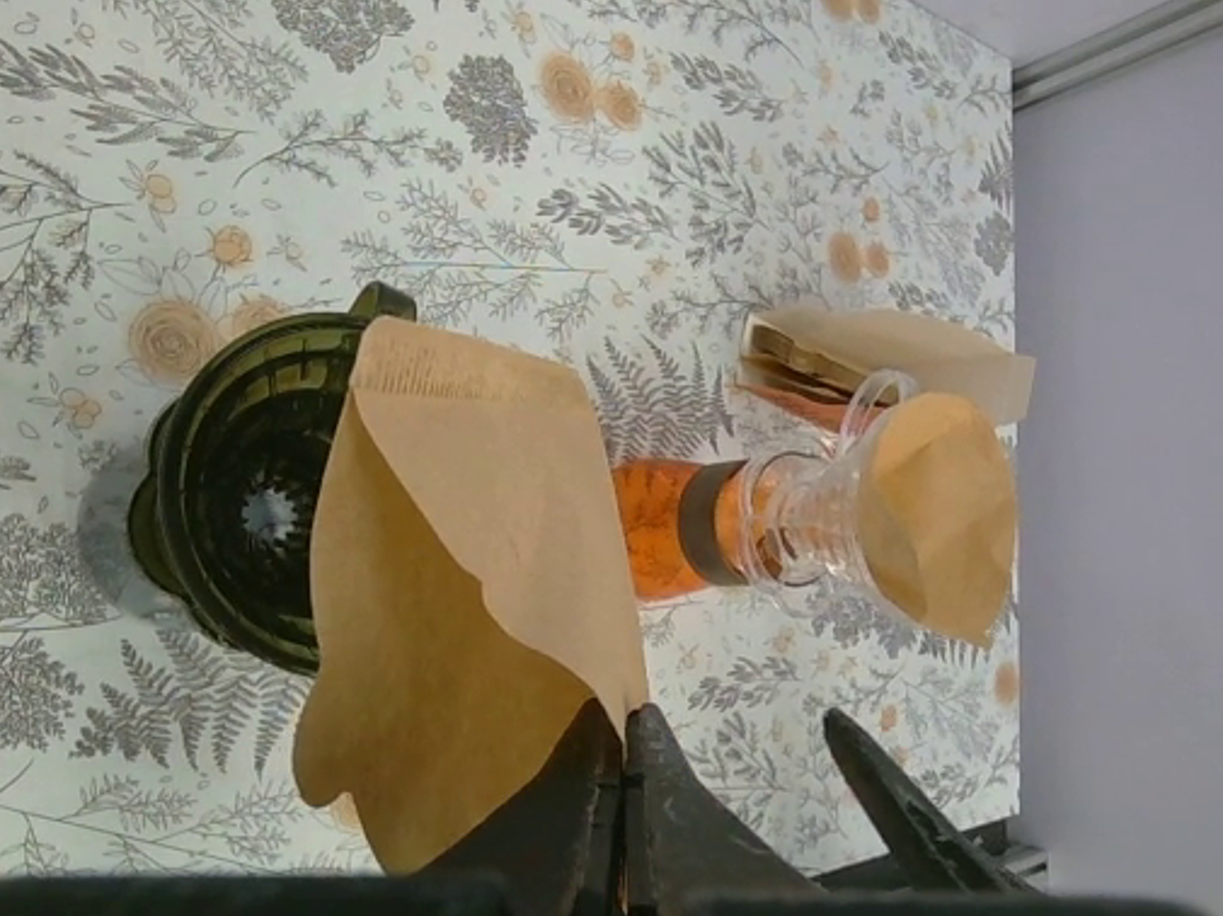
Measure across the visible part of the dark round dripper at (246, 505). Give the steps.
Real size ≈ 9.2 cm
Opposite edges: (211, 635), (299, 315)
Size in the image = √((299 - 211)² + (635 - 315)²) = 332 px
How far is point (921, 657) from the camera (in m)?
0.786
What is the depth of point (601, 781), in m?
0.100
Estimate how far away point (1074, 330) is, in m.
0.869
